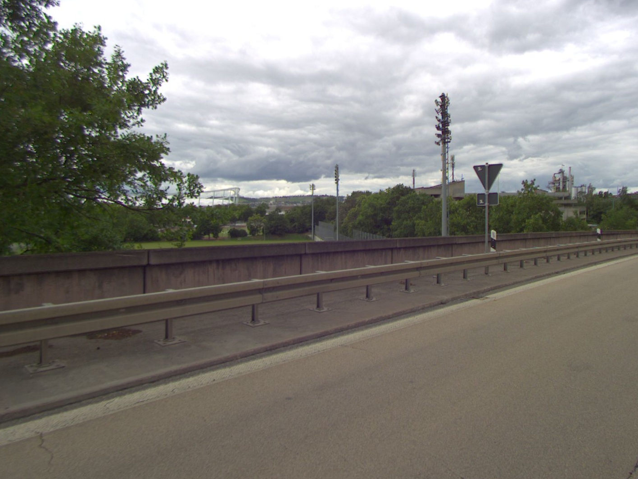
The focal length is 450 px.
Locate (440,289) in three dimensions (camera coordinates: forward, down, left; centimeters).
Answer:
(943, 102, -255)

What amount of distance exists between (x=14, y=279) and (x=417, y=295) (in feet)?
21.4

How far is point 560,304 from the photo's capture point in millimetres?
8275

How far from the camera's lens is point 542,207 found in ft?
145

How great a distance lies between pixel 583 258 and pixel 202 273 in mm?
15923

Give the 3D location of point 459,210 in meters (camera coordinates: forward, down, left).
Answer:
(49.99, -3.12, -15.77)

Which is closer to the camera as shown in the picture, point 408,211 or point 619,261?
point 619,261

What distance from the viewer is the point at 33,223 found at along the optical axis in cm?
1140

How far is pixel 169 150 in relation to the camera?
21.8 feet

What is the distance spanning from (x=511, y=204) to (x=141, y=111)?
43853mm

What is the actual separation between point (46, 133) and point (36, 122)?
0.82 metres

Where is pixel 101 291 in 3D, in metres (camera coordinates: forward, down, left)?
(5.84, 0.64, 2.81)

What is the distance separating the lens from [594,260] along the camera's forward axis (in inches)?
665

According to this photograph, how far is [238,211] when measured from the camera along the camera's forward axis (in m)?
8.50

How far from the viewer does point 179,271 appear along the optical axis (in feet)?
21.7

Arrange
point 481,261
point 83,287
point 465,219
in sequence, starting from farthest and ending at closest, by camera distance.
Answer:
point 465,219 > point 481,261 > point 83,287

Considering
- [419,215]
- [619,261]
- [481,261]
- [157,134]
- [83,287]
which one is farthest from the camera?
[419,215]

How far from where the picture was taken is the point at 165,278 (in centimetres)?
647

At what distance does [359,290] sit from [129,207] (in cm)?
460

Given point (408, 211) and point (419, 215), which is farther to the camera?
point (408, 211)

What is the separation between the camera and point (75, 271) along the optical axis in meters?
5.62

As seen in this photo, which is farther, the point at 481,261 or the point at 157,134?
the point at 481,261

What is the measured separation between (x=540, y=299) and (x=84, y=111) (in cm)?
849
